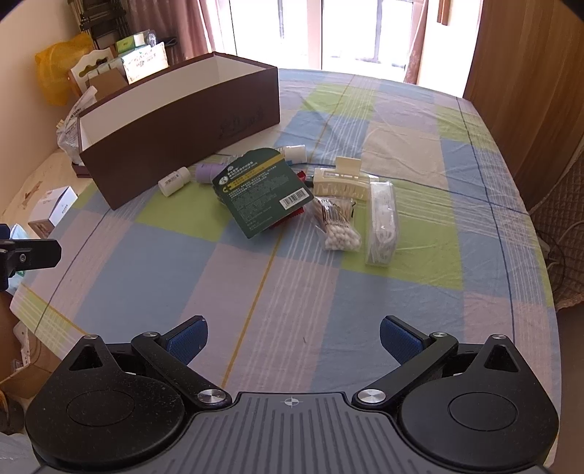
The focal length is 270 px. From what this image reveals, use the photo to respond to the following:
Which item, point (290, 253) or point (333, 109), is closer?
point (290, 253)

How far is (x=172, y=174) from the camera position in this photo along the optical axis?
1.199 ft

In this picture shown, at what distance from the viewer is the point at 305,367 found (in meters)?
0.234

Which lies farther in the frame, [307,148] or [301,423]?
[307,148]

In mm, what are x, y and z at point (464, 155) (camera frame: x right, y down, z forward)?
(326, -184, 415)

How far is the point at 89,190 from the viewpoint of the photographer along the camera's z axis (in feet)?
1.327

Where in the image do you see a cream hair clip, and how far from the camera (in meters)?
(341,181), 0.337 meters

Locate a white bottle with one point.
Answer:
(174, 181)

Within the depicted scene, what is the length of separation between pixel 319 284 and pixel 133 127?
1.066ft

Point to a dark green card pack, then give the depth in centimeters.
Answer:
[261, 190], 31.2 centimeters

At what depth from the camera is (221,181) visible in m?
0.327

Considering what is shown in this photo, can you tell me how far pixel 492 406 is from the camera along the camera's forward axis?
0.143 feet

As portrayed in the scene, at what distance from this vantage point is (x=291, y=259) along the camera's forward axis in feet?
0.995

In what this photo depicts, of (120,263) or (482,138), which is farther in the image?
(482,138)

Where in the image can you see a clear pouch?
(381,222)

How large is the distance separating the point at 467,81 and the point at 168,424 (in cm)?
87.9

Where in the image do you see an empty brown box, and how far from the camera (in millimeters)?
[175,128], 352 millimeters

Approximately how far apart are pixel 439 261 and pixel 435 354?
255mm

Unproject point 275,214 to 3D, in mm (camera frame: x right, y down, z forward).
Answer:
(-17, -43, 300)

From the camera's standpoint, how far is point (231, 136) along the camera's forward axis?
43.2 cm

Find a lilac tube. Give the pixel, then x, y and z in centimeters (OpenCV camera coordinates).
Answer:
(206, 172), at (-12.0, -11.4, 36.4)

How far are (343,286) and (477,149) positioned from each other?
1.409 ft

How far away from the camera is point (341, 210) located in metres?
0.331
